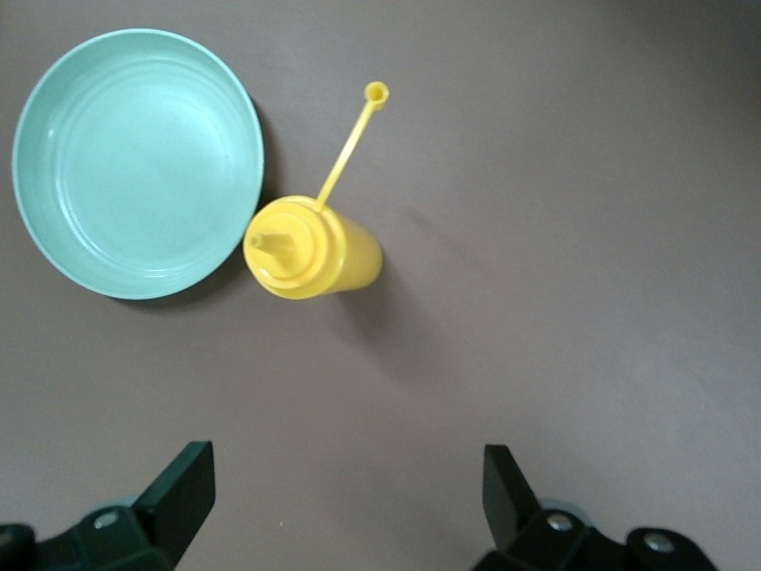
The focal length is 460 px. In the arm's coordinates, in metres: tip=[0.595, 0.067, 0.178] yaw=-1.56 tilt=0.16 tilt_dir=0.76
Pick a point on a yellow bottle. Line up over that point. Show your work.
Yellow bottle: pixel (312, 248)
Where the gripper would land: (394, 368)
Gap right in the picture ≈ -0.021 m
Gap up in the picture ≈ 0.077 m
Picture right, in the arm's axes = (cos(yaw), sin(yaw)) = (cos(-1.56), sin(-1.56)) = (0.011, -1.000)
Picture up, in the arm's axes = (-sin(yaw), cos(yaw)) = (1.000, 0.011)
Move = gap right · picture right + gap up · picture up = -0.021 · (0.011, -1.000) + 0.077 · (1.000, 0.011) = (0.077, 0.022) m
Target = tip + move = (0.595, 0.067) + (0.077, 0.022) = (0.672, 0.089) m
Distance to move = √(0.077² + 0.022²) = 0.080 m
Lined up already (within 0.02 m)? 0.080 ≥ 0.02, so no
